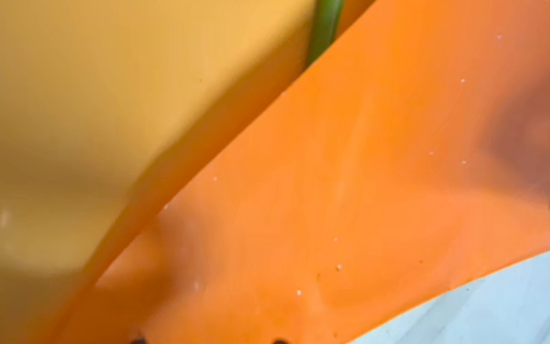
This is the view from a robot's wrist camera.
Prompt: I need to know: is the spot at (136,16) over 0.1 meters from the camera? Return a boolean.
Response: False

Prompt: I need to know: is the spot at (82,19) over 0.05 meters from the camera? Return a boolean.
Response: True

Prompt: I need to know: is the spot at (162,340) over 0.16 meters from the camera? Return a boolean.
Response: False

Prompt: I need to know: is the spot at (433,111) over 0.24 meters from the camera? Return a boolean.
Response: False

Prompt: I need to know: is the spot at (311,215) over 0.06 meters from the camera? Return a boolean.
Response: True

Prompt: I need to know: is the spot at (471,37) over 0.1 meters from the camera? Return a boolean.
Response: True

